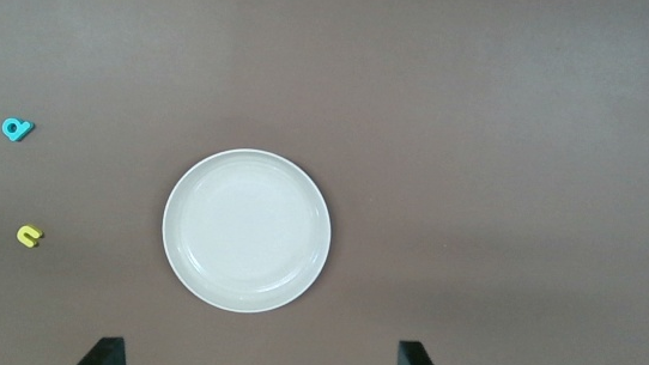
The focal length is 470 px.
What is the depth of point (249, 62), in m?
0.542
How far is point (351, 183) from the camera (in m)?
0.560
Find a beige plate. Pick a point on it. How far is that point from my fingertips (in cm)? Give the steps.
Where the fingertips would meet: at (265, 351), depth ≈ 16.4 cm
Beige plate: at (246, 230), depth ≈ 56.4 cm
Forward = object depth - fingertip depth = 56.4 - 16.4 = 40.0 cm
Right of the fingertips ≈ -5.0 cm
Down from the fingertips ≈ -0.2 cm
Straight-line distance = √(forward² + right² + down²) = √(40.0² + (-5.0)² + (-0.2)²) = 40.3 cm
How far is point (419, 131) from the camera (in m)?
0.551
